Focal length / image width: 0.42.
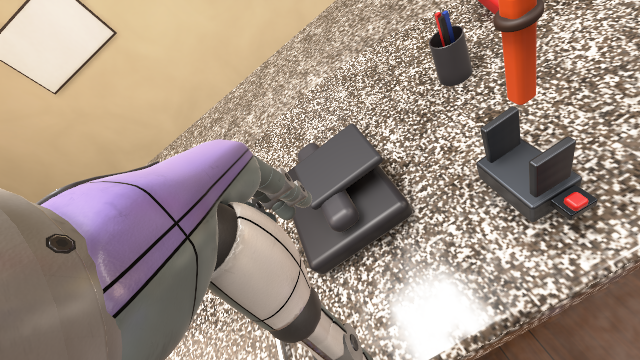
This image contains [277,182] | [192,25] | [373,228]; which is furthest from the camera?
[192,25]

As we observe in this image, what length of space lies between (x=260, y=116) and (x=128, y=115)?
119.5 cm

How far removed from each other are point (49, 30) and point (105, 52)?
0.726 feet

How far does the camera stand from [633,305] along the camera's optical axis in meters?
1.088

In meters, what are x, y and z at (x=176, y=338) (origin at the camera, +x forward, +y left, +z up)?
(0.065, 0.033, -0.036)

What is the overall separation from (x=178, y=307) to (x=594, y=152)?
0.569m

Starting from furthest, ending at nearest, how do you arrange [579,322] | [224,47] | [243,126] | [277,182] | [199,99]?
1. [199,99]
2. [224,47]
3. [579,322]
4. [243,126]
5. [277,182]

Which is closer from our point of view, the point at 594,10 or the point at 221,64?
the point at 594,10

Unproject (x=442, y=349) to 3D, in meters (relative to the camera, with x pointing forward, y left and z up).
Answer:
(0.394, -0.170, -0.236)

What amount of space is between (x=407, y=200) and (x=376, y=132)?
0.235 meters

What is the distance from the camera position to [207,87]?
1.782 metres

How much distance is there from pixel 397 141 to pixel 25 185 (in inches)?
92.89

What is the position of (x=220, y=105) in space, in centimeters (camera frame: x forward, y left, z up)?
(130.3, 45.8, 34.3)

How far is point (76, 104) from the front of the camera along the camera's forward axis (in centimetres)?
161.1

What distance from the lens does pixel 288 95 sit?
1.009 m

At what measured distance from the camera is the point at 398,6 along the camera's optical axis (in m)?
0.926

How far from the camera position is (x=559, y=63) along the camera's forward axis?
0.523 m

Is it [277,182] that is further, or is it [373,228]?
[373,228]

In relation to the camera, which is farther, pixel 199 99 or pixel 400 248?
pixel 199 99

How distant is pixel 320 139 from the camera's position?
0.781 metres

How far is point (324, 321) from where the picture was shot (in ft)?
0.377

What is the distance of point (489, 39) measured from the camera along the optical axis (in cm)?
64.4

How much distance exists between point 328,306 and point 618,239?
1.390 ft
